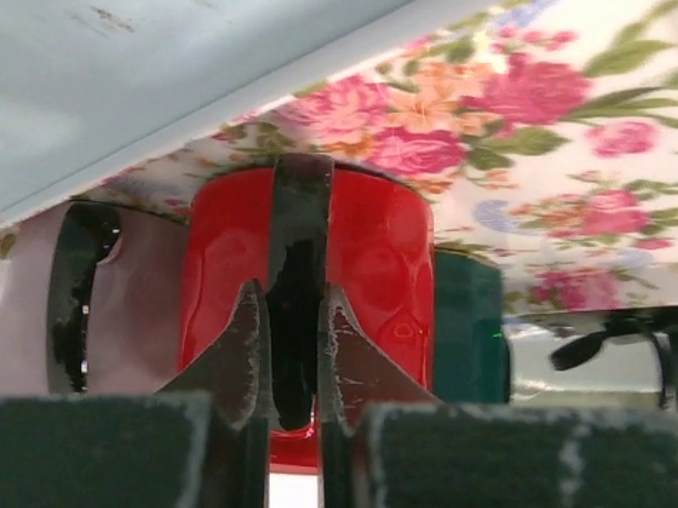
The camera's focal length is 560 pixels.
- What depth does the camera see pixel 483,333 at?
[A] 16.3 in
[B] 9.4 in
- B
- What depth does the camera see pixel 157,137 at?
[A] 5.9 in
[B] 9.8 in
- A
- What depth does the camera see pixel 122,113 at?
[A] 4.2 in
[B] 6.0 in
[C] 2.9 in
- B
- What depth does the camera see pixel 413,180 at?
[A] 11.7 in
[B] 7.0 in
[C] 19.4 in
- B
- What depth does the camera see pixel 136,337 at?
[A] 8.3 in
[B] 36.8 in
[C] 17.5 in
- A
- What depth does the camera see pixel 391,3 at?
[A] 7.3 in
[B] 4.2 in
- B
